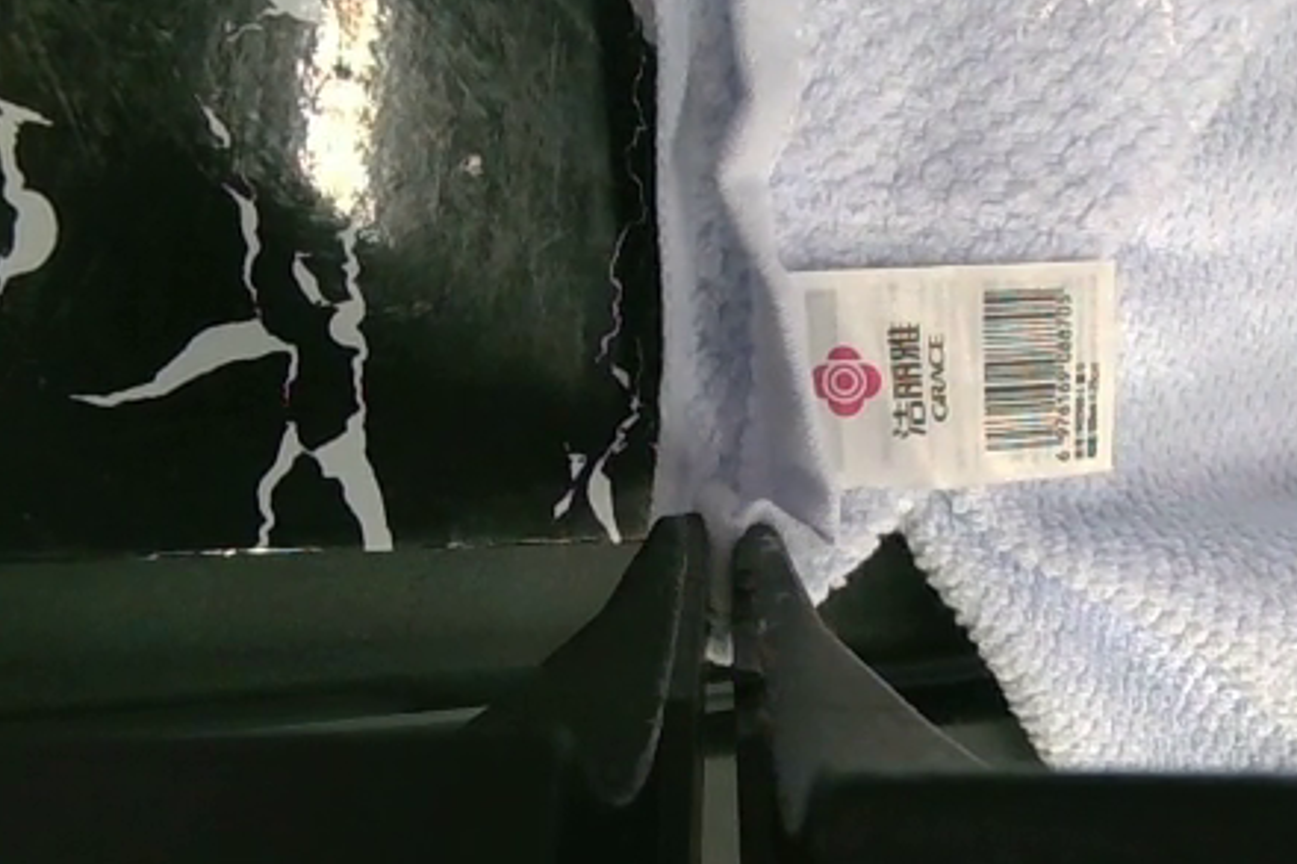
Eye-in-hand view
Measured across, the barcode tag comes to 3.1 cm.
